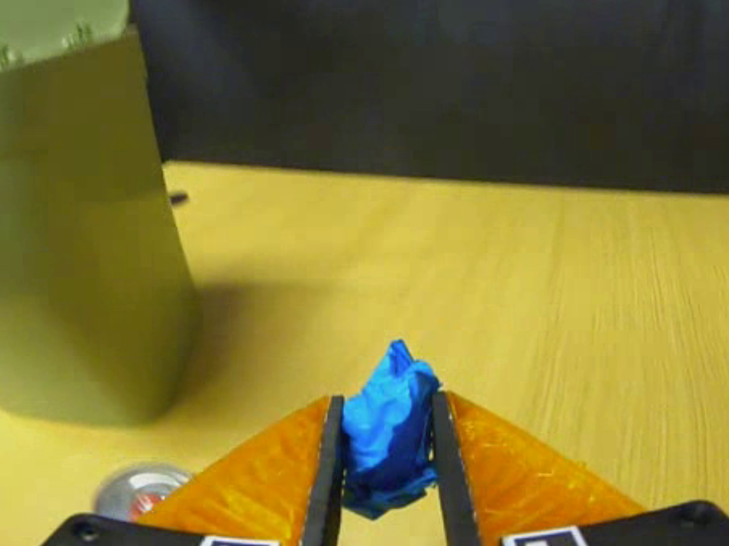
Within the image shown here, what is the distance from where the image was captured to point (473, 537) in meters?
0.080

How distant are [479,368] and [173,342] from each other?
245 mm

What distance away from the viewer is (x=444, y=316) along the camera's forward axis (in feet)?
1.479

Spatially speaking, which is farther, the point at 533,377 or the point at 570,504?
the point at 533,377

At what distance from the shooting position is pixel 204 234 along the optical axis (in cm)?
62.2

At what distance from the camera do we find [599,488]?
90 mm

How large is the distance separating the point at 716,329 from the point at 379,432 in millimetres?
386

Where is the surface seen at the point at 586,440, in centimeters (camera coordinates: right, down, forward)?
(14.8, 13.8, 31.6)

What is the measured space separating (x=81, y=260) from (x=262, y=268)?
27.8 centimetres

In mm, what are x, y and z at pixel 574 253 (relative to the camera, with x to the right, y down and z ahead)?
(218, -16, 504)

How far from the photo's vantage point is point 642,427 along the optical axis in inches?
12.33

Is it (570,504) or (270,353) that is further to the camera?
(270,353)

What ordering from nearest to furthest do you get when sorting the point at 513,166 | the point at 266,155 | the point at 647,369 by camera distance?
the point at 647,369, the point at 513,166, the point at 266,155

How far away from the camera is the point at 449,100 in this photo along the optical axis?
60.5 centimetres

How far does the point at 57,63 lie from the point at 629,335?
466mm

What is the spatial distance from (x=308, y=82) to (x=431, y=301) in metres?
0.403

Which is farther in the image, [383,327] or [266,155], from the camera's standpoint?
[266,155]

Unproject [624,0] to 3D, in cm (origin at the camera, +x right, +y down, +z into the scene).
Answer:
(29.6, -33.2, 44.5)

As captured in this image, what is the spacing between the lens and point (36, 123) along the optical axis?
21.8cm

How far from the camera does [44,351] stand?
30.0 centimetres

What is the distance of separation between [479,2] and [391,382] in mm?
550

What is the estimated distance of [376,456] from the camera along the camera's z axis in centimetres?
12.5

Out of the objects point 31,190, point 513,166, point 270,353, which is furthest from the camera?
point 513,166
